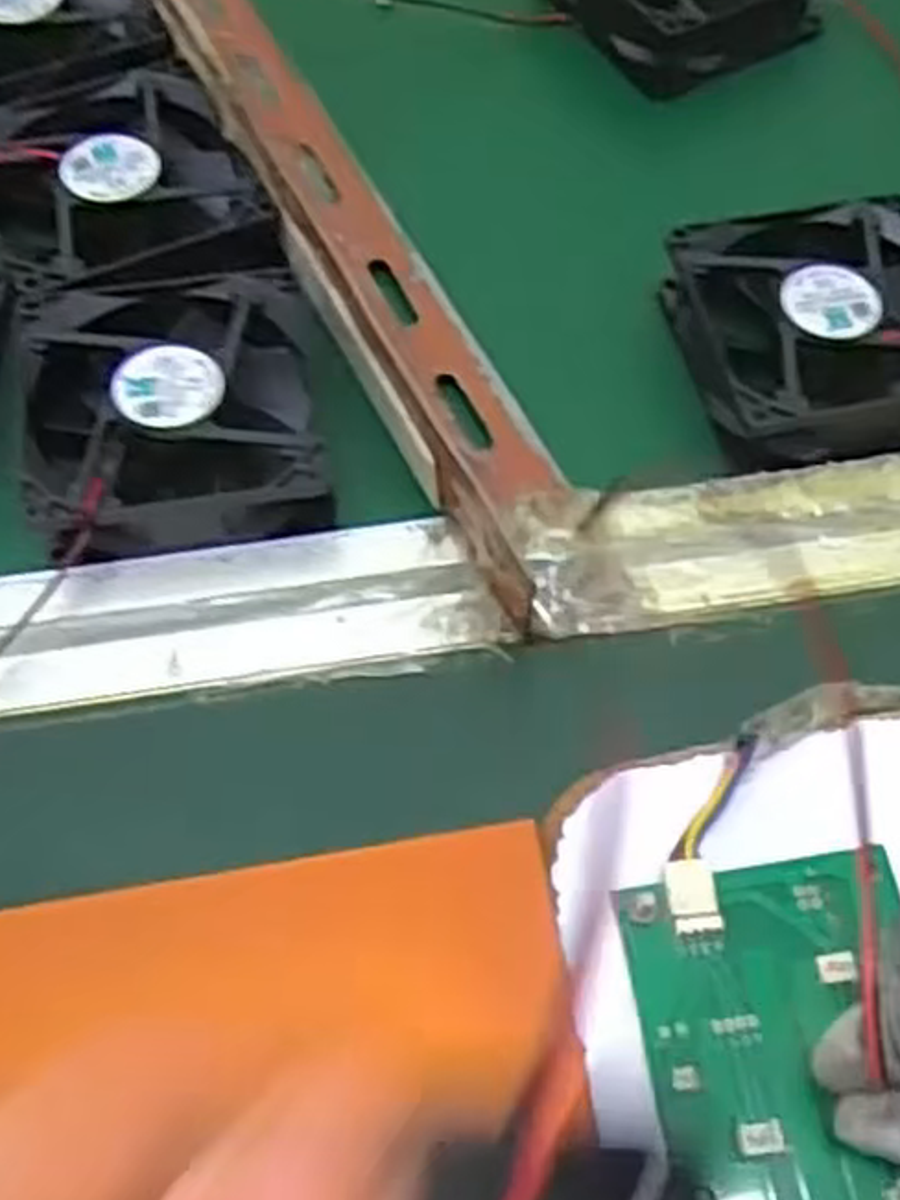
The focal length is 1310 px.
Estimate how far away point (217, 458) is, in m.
0.356
